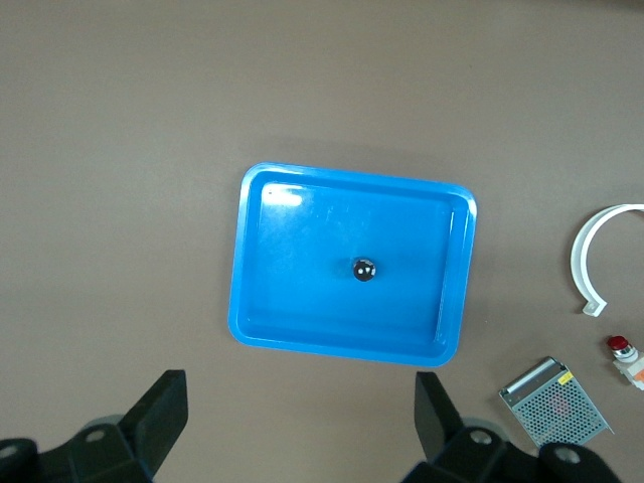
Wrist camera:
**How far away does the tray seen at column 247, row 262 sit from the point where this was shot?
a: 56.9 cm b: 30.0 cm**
a

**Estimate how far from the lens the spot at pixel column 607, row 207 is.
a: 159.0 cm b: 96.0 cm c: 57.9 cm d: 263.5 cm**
c

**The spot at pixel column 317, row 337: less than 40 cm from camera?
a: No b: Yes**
a

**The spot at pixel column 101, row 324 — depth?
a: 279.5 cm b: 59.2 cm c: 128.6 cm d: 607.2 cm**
b

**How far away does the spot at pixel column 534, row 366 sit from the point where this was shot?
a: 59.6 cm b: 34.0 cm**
a

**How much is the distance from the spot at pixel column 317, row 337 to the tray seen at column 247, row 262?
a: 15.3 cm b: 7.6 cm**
a

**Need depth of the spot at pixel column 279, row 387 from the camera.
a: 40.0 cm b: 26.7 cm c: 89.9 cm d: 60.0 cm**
d

